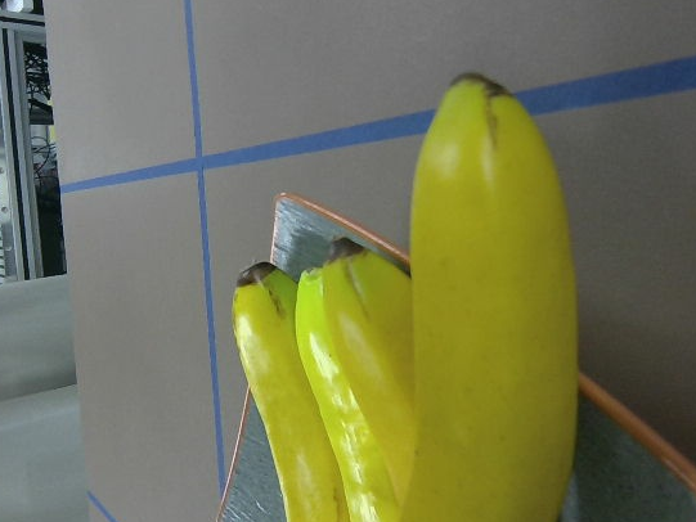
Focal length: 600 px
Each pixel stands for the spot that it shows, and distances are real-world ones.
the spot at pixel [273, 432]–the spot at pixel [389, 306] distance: 0.094 m
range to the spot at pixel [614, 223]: 0.210 m
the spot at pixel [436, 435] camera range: 0.146 m
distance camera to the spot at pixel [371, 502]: 0.219 m
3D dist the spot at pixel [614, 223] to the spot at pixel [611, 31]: 0.066 m
